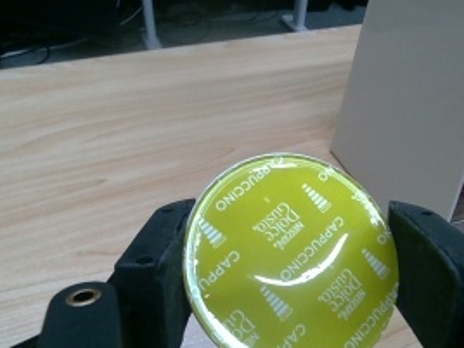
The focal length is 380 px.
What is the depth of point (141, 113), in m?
0.32
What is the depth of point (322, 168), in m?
0.08
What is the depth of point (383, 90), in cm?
22.7
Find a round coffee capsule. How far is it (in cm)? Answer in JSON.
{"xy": [290, 265], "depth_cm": 7.5}
